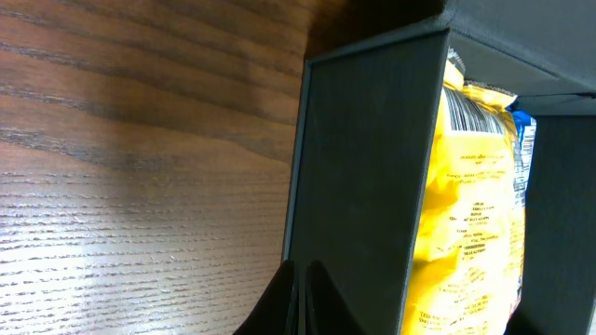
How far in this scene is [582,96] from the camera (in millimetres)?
153

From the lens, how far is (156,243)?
0.449 ft

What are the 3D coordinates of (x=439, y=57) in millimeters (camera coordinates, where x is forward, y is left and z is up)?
(91, -42, 33)

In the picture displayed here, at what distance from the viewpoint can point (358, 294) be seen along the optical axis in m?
0.12

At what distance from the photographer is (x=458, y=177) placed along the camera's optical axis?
0.372 feet

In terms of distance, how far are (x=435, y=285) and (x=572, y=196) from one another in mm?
169

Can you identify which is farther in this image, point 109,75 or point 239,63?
point 239,63

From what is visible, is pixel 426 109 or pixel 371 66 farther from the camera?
pixel 371 66

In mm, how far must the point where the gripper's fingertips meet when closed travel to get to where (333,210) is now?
44

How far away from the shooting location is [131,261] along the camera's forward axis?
133 millimetres

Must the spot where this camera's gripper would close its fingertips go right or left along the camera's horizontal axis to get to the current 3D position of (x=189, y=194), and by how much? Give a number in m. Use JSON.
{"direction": "left", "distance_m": 0.050}

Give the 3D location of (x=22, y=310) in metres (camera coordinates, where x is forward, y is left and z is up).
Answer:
(0.117, 0.108, -0.056)

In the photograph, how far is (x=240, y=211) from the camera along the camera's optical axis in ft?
0.50

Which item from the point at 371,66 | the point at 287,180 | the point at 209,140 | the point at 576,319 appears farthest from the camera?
the point at 576,319

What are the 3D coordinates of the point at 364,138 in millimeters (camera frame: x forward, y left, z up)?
(118, -25, 11)

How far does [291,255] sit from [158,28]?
127 mm

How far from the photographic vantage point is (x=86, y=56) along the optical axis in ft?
0.37

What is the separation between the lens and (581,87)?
139mm

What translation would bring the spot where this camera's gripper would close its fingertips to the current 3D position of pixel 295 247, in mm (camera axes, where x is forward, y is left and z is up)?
(68, 1, -9)

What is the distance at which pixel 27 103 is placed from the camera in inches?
4.23

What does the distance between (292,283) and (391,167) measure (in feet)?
0.17

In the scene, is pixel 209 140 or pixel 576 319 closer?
pixel 209 140

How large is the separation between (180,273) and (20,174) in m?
0.07

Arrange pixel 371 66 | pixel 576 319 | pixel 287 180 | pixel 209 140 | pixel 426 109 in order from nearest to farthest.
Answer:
pixel 426 109 < pixel 371 66 < pixel 209 140 < pixel 287 180 < pixel 576 319

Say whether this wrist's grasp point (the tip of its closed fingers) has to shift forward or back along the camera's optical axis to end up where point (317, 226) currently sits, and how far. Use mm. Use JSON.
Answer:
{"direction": "forward", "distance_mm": 50}

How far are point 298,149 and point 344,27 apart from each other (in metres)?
0.07

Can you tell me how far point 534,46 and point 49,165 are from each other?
185mm
